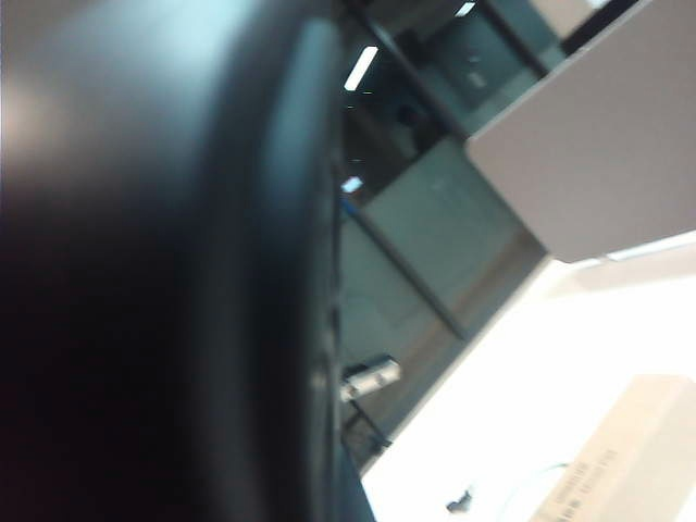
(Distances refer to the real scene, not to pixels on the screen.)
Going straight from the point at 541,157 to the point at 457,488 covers 0.55 m.
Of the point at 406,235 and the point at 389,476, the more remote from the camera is the point at 406,235.
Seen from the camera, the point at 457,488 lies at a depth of 0.68 m.
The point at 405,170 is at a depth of 3.39 m.
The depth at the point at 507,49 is 3.63 m.
